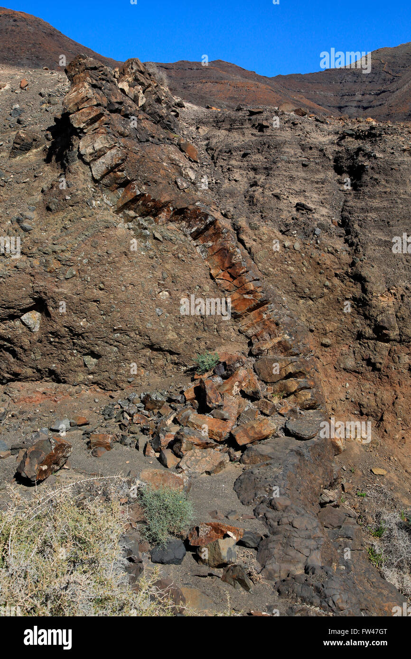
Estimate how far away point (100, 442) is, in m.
6.15
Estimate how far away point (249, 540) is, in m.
4.54
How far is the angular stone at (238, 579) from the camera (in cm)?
402.3
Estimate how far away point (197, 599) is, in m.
3.69
